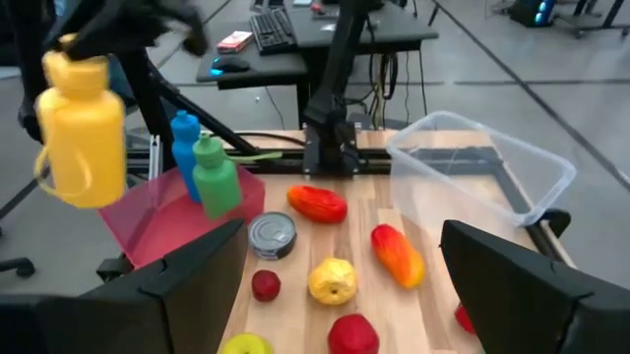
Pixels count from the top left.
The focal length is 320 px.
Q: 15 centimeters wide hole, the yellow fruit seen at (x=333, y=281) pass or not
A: Yep
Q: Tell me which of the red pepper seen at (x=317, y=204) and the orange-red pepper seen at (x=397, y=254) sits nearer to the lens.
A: The orange-red pepper is nearer the lens.
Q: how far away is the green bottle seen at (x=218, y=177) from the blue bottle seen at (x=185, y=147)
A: They're about 10.8 centimeters apart.
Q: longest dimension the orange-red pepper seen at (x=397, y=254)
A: Probably 11.3 centimeters.
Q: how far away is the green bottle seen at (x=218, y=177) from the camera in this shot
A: The depth is 52.4 centimeters.
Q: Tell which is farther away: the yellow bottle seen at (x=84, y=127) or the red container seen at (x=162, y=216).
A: Farther: the red container
